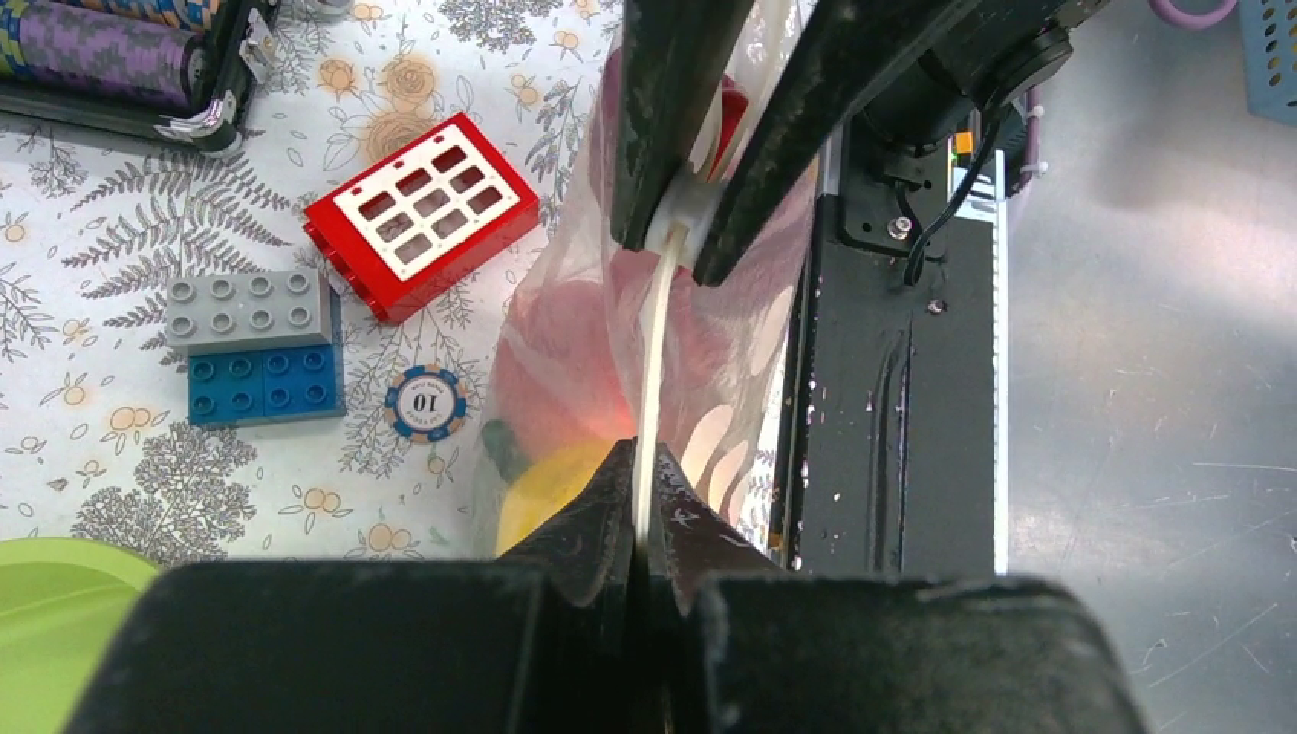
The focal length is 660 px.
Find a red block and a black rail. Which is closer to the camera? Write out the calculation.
Red block: pixel (421, 230), depth ≈ 32.3 cm
Black rail: pixel (872, 398), depth ≈ 38.5 cm
Comparison: 32.3 < 38.5
Answer: red block
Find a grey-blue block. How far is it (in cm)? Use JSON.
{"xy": [253, 344], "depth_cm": 29.9}
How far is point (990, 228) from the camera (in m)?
0.43
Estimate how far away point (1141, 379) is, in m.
0.42
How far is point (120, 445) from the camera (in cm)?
30.6
